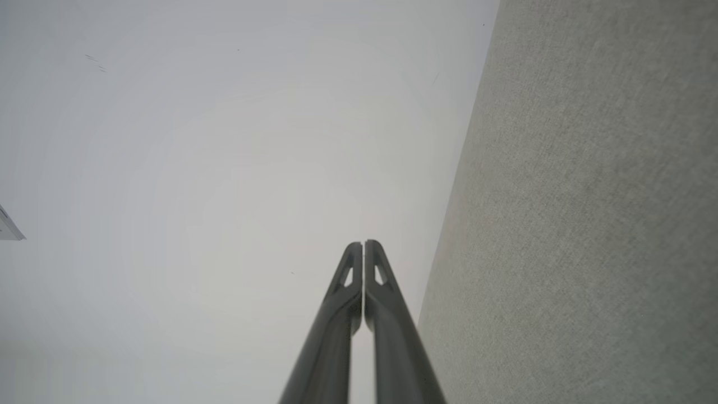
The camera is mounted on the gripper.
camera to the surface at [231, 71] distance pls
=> Approximately 46.2cm
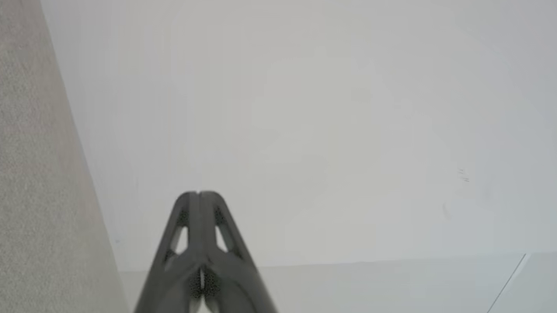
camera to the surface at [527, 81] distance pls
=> Approximately 54.5cm
